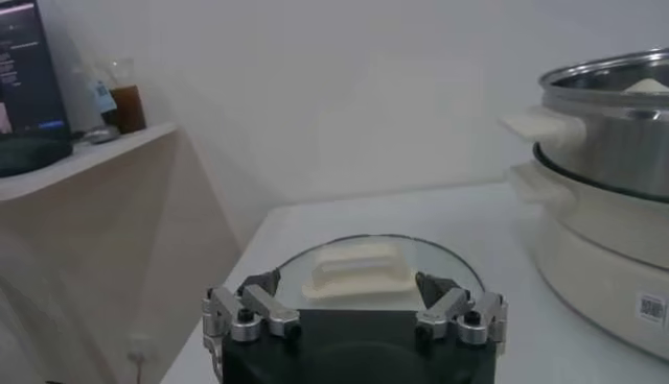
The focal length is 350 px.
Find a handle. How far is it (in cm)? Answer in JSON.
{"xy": [545, 127], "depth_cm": 28.4}
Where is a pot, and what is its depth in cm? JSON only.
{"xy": [598, 124], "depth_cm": 25.7}
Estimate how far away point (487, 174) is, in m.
0.63
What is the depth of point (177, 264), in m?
0.82
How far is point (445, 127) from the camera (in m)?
0.61
